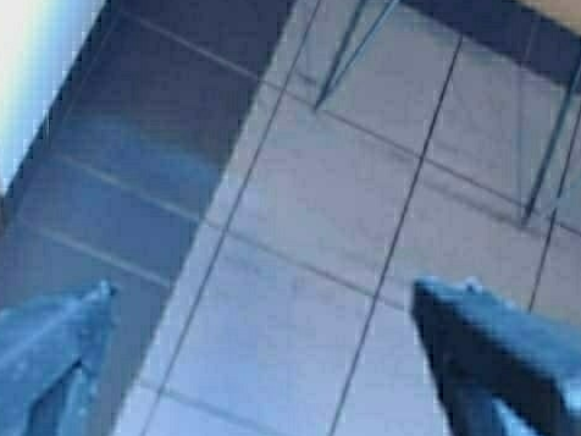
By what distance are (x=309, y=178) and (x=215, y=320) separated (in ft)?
0.957

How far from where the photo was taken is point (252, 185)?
133.8cm

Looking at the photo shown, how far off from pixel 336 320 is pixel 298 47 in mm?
483

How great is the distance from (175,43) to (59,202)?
13.19 inches

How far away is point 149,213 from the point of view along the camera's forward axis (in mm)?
1280

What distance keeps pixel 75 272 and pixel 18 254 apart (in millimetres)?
87

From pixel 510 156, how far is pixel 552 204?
114mm

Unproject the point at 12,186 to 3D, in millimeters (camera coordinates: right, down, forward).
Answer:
(-415, -48, 1201)

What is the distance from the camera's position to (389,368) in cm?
132.1

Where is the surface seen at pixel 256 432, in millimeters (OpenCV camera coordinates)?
(-52, 337, 1240)

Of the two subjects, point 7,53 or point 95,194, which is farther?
point 95,194

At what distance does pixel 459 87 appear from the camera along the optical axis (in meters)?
1.491

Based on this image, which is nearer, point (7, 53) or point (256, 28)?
point (7, 53)

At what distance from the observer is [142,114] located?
1.317m

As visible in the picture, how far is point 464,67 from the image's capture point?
150.5cm

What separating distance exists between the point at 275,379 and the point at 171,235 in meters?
0.283

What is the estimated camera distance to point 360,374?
1305mm

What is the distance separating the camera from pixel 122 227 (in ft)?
4.142

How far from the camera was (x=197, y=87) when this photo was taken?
1.354 m

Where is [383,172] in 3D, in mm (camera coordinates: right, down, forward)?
(162, -78, 1406)
